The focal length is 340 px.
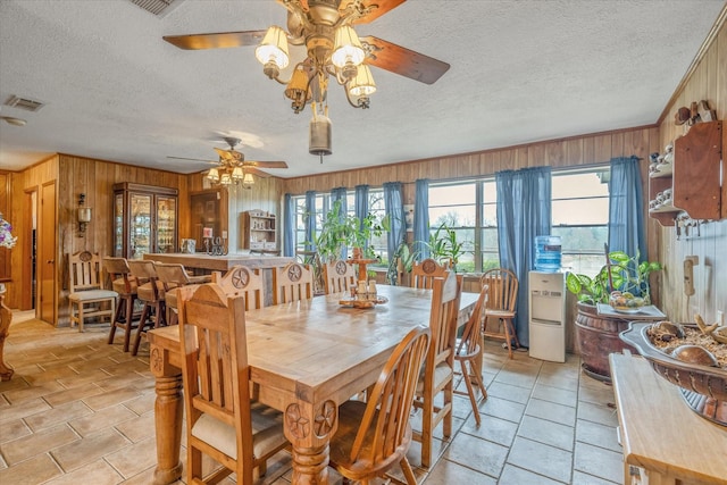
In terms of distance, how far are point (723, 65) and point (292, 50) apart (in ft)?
8.09

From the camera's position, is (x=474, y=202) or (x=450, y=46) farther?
(x=474, y=202)

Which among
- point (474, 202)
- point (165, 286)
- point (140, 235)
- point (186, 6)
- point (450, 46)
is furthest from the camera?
point (140, 235)

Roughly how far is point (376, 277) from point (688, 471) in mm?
4847

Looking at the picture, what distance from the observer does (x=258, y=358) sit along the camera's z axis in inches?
54.9

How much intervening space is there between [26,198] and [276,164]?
553cm

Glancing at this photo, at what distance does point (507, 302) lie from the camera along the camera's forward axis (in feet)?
13.7

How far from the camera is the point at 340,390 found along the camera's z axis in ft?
4.18

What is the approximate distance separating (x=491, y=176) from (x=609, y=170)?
129cm

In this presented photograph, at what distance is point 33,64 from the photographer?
2420 millimetres

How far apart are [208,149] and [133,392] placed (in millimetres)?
3105

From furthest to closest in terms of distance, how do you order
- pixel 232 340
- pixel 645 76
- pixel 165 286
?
pixel 165 286, pixel 645 76, pixel 232 340

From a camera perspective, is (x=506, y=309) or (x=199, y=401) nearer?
(x=199, y=401)

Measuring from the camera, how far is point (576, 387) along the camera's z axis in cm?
303

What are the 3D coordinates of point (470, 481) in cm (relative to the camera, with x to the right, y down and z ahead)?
(58, 129, 186)

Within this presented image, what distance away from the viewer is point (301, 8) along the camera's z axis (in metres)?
1.45

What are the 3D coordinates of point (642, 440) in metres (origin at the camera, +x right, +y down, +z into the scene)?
(0.76, 0.54, 0.94)

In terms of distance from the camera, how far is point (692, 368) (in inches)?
37.0

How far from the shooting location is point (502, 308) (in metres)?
4.20

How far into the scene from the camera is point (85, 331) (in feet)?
15.7

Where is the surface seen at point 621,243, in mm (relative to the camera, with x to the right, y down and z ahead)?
(2760, 12, 3662)

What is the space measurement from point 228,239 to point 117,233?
5.51 ft

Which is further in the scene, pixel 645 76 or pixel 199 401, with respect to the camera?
pixel 645 76
